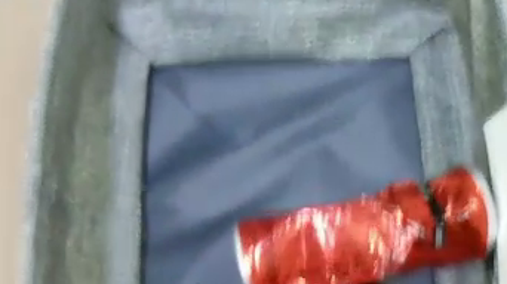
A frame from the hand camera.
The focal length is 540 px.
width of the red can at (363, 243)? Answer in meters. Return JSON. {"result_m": 0.042}
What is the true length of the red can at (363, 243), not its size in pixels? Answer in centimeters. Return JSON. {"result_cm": 12.5}
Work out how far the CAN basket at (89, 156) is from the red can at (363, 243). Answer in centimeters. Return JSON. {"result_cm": 15.3}
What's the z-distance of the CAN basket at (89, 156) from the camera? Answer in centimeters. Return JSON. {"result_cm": 27.0}
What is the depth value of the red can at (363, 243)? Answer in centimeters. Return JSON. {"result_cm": 25.3}
